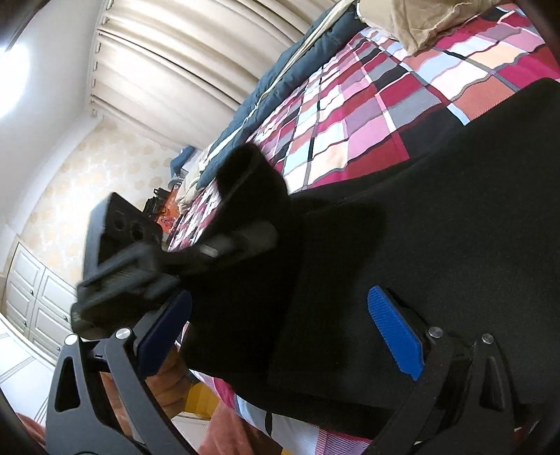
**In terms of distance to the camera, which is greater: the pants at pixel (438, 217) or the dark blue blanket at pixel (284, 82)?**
The dark blue blanket.

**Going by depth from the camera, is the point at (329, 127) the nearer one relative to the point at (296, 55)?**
yes

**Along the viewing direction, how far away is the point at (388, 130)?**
Somewhere near 7.1 inches.

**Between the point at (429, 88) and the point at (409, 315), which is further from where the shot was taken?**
I think the point at (429, 88).

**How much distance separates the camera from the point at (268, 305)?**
Maybe 5.8 inches.

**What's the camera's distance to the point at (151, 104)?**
About 61.5 inches from the camera.

